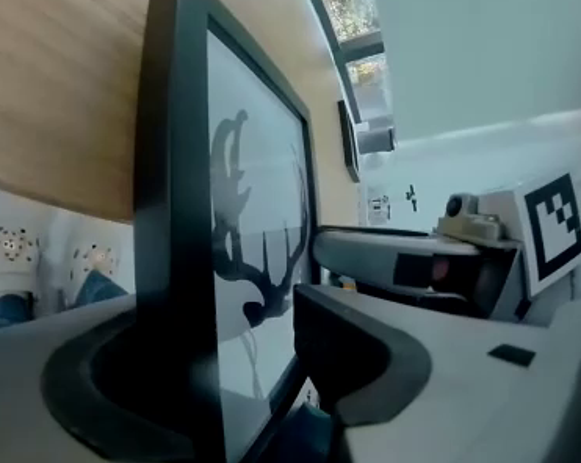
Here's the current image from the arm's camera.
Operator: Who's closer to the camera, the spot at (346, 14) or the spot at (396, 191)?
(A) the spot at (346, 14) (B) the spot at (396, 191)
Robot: A
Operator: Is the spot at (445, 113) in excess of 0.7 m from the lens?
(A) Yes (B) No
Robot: A
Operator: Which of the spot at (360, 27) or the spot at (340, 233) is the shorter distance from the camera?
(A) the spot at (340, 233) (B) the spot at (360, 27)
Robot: A
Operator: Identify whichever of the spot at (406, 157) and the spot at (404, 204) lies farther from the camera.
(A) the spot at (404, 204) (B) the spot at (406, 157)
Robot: A
